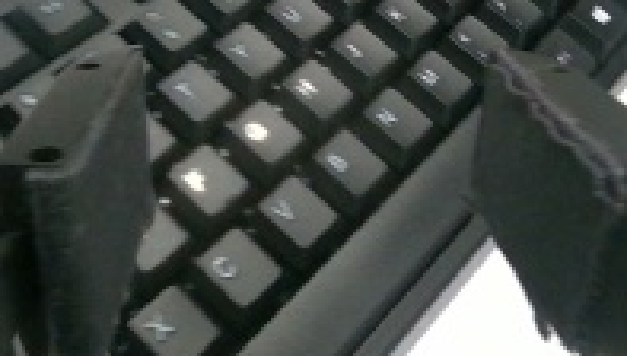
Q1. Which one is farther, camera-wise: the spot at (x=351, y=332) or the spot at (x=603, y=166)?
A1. The spot at (x=351, y=332).

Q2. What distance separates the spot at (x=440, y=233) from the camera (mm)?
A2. 163 mm.

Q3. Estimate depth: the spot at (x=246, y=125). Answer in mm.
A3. 162 mm.

